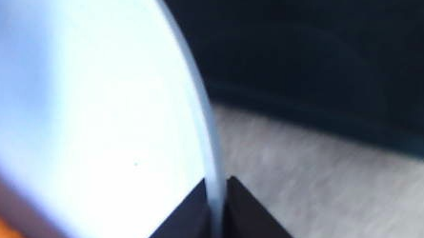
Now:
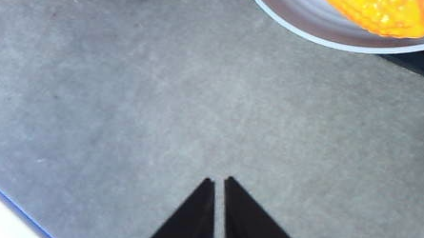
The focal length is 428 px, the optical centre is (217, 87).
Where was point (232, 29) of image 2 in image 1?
hidden
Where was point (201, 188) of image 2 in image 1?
on the gripper
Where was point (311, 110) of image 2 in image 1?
hidden
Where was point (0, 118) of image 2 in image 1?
out of view
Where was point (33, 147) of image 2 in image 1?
out of view
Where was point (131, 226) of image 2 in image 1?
out of view
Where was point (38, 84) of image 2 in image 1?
out of view
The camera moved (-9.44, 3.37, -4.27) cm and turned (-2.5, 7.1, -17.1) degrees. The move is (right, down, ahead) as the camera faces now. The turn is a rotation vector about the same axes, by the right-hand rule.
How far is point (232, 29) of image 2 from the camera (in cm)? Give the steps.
Match in image 1: hidden, so can't triangulate
Depth ~ 29.7 cm
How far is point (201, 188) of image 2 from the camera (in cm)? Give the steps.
Match in image 1: it moves with the camera, so can't triangulate
Depth ~ 11.2 cm
